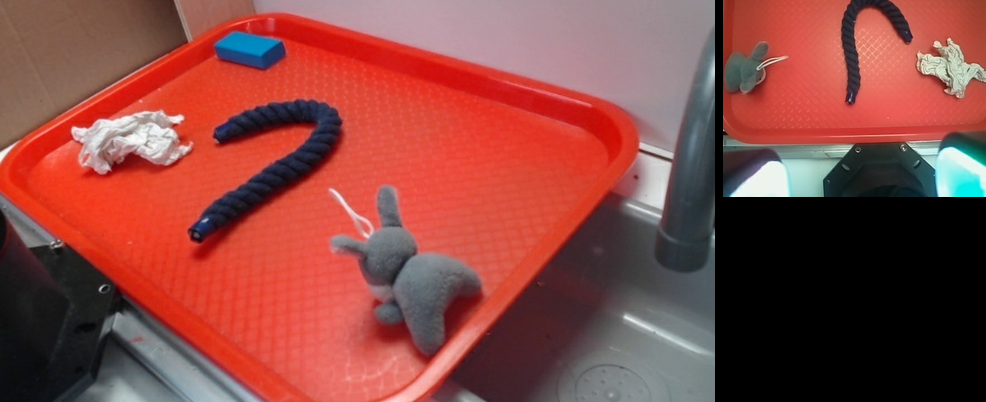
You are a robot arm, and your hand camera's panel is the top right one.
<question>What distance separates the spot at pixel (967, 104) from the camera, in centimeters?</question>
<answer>28.4</answer>
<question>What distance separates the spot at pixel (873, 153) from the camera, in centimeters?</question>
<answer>27.1</answer>
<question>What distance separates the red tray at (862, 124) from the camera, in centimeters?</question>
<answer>28.7</answer>
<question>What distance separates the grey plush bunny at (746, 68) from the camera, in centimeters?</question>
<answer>26.1</answer>
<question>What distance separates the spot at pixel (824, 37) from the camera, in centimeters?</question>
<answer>29.3</answer>
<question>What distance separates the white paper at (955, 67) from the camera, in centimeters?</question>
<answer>26.9</answer>
